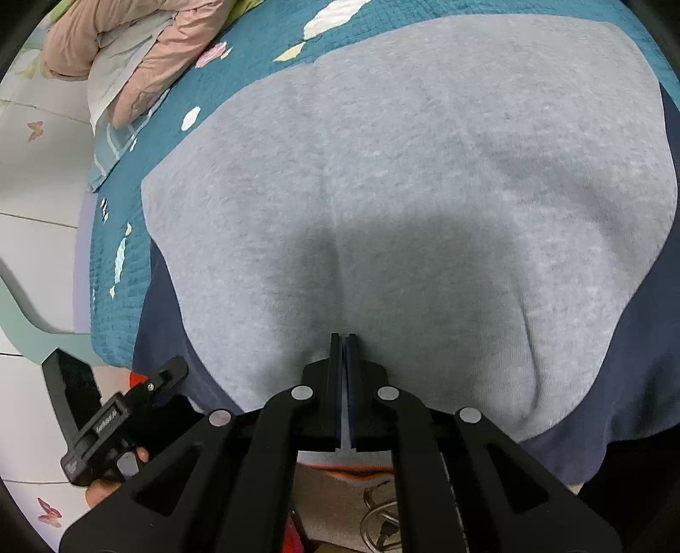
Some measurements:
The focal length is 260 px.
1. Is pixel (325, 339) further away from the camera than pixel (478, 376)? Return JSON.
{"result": true}
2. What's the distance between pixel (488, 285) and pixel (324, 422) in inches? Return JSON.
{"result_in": 2.9}
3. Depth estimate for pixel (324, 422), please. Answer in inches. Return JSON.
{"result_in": 2.6}
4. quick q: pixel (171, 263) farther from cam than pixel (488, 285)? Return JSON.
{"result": true}
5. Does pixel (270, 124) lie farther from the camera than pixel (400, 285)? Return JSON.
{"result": true}
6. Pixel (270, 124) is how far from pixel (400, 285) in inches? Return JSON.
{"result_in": 4.7}
